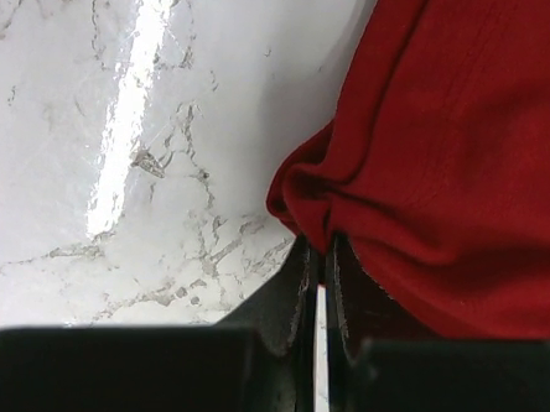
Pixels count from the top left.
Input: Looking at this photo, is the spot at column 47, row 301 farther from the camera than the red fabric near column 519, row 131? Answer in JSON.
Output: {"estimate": true}
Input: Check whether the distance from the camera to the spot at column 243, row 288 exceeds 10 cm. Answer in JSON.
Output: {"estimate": true}
